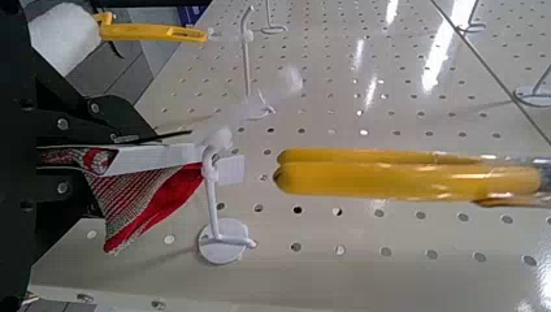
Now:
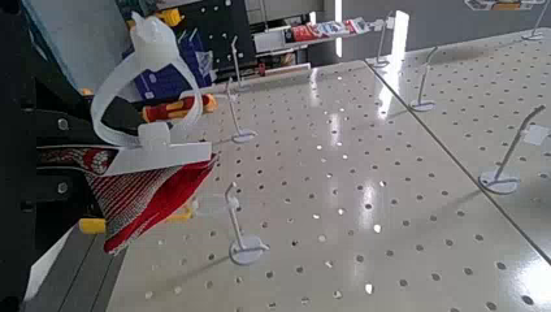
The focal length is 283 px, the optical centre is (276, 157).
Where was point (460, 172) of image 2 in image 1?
[495, 84]
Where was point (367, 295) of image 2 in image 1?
hidden
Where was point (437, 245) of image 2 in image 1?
[448, 134]
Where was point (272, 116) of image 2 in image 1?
[306, 17]
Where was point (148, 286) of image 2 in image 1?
[154, 121]
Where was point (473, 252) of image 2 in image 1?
[485, 146]
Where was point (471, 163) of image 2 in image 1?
[510, 78]
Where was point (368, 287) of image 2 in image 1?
hidden
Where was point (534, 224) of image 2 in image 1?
out of view
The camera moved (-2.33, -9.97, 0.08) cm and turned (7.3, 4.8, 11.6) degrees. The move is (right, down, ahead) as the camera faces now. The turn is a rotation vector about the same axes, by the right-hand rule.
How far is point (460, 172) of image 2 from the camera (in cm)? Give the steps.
Same point in image 1: (495, 84)
Lens distortion: small
Corrected for the turn = (495, 84) rotated by (-7.3, -4.8, -11.6) degrees = (440, 88)
Shift in y = 88 - 172 = -84 px
Pixels from centre = 88 - 157 = -69 px
Depth = (focal length · move down - pixels from centre · move ahead) / shift = (283 · (-9.97) - (-69) · 0.08) / (-84) = (-2821.51 - (-5.52)) / (-84) = -2815.99 / (-84) = 33.5 cm
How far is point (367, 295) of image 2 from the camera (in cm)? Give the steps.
Same point in image 1: hidden, so can't triangulate
Estimated depth ≈ 23.9 cm
